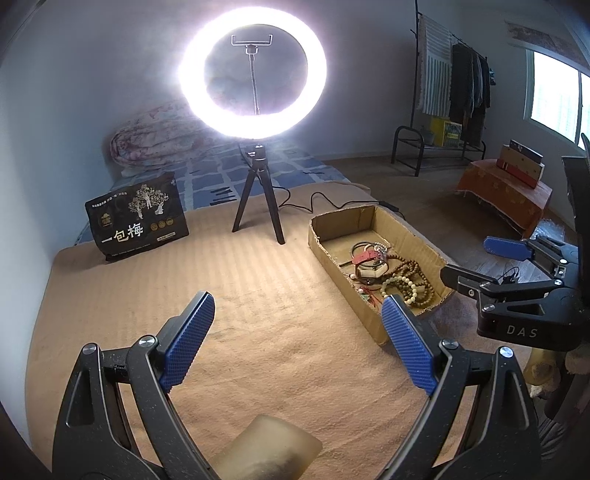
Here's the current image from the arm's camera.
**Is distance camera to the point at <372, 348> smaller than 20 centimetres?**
No

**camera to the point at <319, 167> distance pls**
0.869 metres

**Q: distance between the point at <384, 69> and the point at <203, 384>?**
2.348 metres

